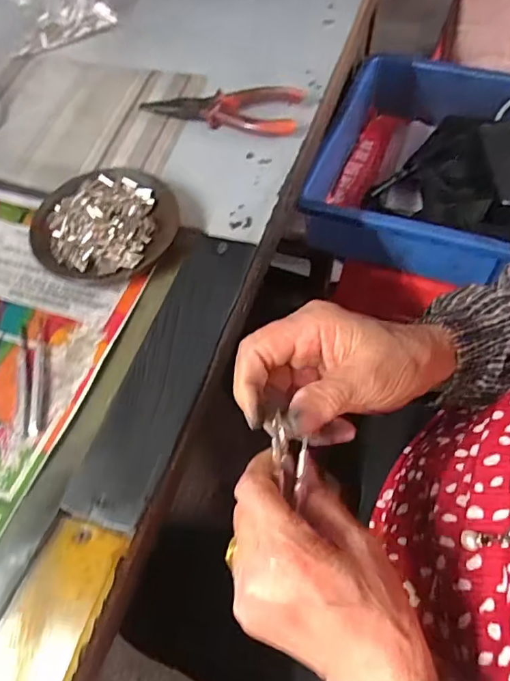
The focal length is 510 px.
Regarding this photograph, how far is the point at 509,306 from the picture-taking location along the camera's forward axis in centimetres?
32.2

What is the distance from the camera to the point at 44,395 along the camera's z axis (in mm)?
336

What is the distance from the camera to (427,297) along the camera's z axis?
23.81 inches

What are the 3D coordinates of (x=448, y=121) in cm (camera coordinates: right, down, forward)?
(24.8, -26.7, 71.1)

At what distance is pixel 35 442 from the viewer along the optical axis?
31.3cm

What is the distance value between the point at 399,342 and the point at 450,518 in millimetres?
109

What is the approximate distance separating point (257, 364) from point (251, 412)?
0.025 meters

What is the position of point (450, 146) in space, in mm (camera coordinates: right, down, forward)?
(246, -231, 694)

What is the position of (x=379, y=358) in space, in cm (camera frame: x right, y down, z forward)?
(6.5, 1.4, 27.1)

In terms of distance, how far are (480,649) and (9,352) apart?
346 millimetres

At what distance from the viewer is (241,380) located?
262mm

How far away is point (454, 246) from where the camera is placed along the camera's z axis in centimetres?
54.6

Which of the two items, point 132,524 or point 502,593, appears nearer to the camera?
point 502,593

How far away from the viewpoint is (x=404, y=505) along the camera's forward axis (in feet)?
1.164

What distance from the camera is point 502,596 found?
0.238m

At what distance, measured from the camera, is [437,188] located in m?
0.649

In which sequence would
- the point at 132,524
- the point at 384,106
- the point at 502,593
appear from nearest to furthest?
the point at 502,593
the point at 132,524
the point at 384,106

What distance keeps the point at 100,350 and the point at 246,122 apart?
0.833ft

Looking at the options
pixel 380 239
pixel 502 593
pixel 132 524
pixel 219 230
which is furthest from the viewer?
pixel 380 239

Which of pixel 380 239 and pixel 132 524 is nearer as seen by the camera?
pixel 132 524

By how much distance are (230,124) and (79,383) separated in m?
0.284

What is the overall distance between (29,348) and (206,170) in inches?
8.93
